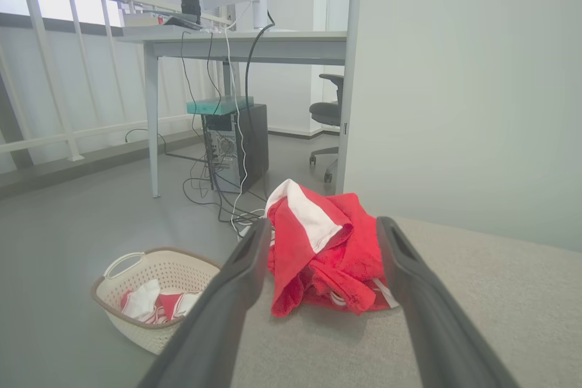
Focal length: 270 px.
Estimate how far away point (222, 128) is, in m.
1.405
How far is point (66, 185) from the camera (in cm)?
163.9
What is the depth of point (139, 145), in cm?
223.8
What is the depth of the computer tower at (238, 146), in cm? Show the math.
Physical size ≈ 46.1 cm
Edges: (234, 111), (244, 191)
Size in the image = √((244 − 234)² + (191 − 111)²) = 81 px
Distance = focal length × physical size ÷ size in the image = 270 × 46.1 ÷ 81 = 153.7 cm
